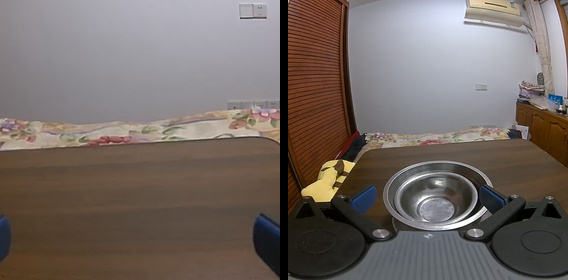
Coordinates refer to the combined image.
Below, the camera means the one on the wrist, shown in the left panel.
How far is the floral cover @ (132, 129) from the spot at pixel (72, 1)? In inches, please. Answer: About 42.6 inches, straight-line.
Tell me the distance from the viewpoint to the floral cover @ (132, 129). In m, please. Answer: The depth is 1.522 meters.
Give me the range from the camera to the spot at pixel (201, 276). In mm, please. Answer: About 304 millimeters from the camera.
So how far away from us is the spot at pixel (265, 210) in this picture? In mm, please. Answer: Looks like 387 millimeters.
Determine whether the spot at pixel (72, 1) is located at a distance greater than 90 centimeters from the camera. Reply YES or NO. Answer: YES
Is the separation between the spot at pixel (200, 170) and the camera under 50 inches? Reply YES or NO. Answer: YES
